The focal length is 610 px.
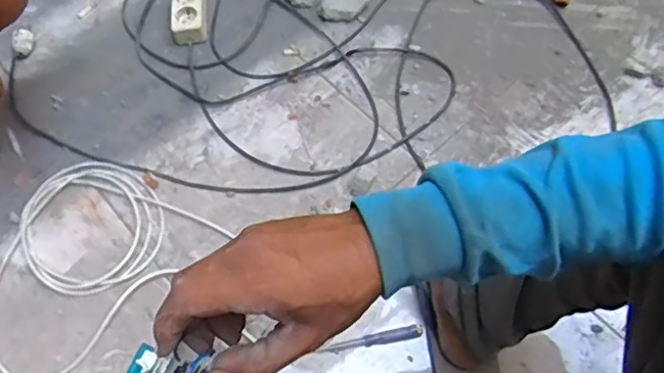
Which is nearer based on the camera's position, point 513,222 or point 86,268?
point 513,222

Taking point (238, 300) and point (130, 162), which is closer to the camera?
point (238, 300)

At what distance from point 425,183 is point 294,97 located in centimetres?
64.1

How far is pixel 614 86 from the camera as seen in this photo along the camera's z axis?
1.010 meters

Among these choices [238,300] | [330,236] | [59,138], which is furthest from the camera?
[59,138]

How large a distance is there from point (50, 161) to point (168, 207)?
0.218m

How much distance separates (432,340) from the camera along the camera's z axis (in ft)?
2.715

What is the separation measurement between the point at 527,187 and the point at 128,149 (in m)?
0.744

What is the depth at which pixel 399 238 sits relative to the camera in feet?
1.183

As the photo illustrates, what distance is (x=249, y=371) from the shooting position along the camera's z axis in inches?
13.77

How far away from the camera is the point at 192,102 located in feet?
3.287

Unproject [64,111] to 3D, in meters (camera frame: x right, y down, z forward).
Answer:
(-0.452, -0.127, 1.004)

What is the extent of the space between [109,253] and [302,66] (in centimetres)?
42.9

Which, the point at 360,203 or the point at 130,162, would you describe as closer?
the point at 360,203

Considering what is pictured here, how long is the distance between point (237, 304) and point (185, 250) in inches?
23.49

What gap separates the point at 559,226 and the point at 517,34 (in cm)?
77.5

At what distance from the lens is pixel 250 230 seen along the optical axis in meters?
0.361

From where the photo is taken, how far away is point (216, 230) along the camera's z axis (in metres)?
0.903

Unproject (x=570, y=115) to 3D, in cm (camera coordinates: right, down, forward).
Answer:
(37.6, -11.4, 97.7)

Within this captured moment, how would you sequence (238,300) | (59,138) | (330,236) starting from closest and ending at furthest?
(238,300) → (330,236) → (59,138)

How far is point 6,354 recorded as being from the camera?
0.834 m

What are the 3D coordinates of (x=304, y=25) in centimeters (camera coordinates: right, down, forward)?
(-5.0, -28.8, 105.7)

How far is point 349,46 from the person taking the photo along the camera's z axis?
104.6 cm
